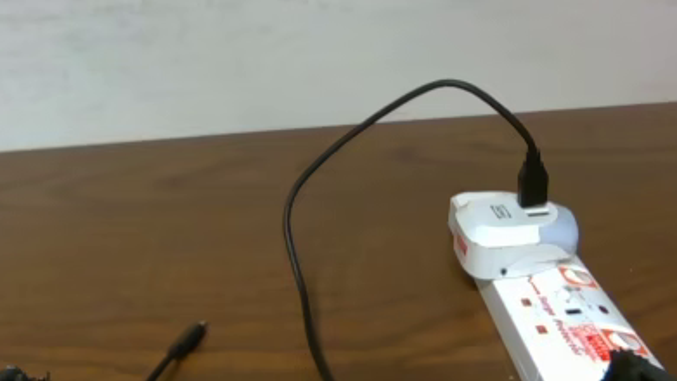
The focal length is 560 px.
Which is closer to where the photo was taken from, point (x=78, y=224) or point (x=530, y=7)?

Closer: point (x=78, y=224)

Could you estimate how far point (x=386, y=312) is from the camera?

Estimated at 36 cm.

Is point (x=260, y=279) nearer to the point the photo was taken from than point (x=575, y=92)?

Yes.

What's the depth of point (x=572, y=122) in this frame?

Close to 61 cm.

distance camera point (x=426, y=106)

It's 63 cm away.

